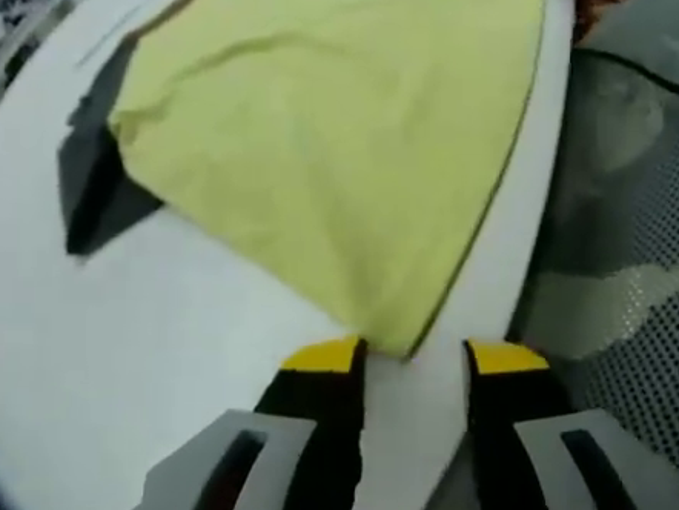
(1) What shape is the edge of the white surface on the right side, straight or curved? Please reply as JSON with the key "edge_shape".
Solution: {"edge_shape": "curved"}
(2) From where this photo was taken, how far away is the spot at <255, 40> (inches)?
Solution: 8.4 inches.
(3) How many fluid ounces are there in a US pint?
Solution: 16 fluid ounces
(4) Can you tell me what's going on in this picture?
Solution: A gripper with two yellow-tipped black fingers is reaching toward a piece of yellow-green fabric lying on a white surface with a curved edge, with something dark partly under the fabric.
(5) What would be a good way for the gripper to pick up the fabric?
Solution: Pinch the nearest corner and lift gently.
